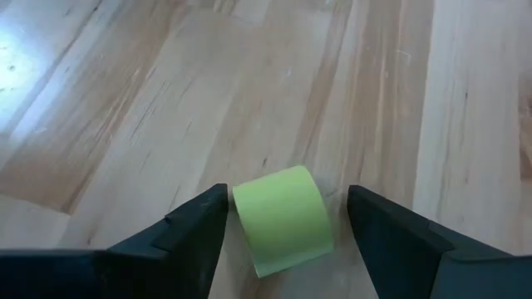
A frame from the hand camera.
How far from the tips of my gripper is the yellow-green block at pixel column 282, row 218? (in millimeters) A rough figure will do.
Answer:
21 mm
